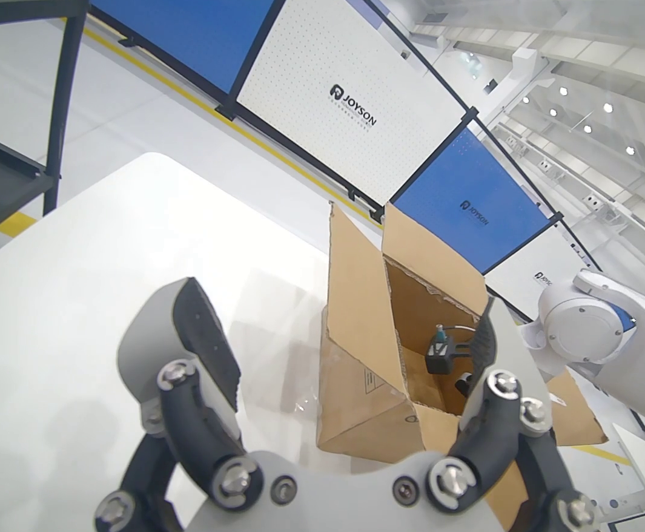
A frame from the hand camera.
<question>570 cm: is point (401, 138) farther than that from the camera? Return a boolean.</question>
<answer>false</answer>
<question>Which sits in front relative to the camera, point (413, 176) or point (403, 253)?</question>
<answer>point (403, 253)</answer>
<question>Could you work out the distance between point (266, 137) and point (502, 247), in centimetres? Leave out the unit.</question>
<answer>251</answer>
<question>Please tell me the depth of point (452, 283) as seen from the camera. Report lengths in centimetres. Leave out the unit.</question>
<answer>52</answer>
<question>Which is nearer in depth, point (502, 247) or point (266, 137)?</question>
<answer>point (266, 137)</answer>
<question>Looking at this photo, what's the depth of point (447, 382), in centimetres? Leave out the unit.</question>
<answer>55</answer>
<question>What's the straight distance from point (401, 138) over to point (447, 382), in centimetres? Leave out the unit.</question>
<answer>219</answer>
